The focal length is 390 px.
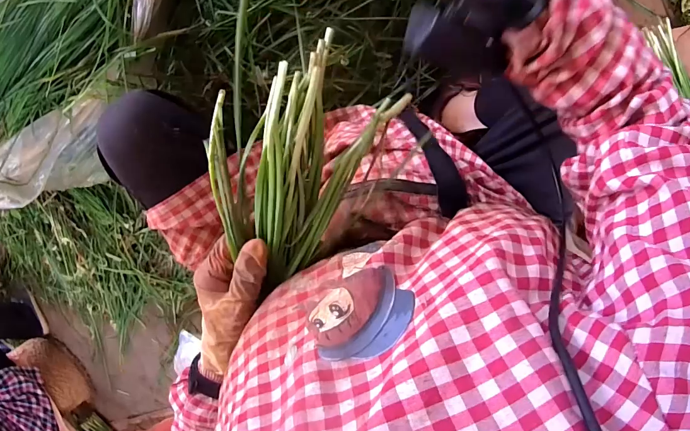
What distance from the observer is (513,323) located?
0.546ft

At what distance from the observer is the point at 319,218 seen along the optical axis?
0.286 m

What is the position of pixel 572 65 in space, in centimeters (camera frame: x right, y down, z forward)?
(13.7, -8.2, 19.1)

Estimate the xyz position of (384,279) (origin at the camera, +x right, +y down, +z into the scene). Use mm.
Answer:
(26, 42, 251)

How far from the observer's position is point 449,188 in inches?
13.36

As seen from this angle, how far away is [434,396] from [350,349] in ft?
0.222

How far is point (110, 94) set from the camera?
477 mm

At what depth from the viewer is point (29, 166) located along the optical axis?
19.55 inches

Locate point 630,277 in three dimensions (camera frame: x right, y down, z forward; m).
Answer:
(0.141, 0.039, 0.156)

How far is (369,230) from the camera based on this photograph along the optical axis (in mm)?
340

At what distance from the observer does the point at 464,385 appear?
15.5cm

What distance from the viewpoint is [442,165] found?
356 millimetres

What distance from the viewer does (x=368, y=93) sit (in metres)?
0.594

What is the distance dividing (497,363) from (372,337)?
0.080 meters

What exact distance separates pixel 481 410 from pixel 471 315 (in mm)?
49
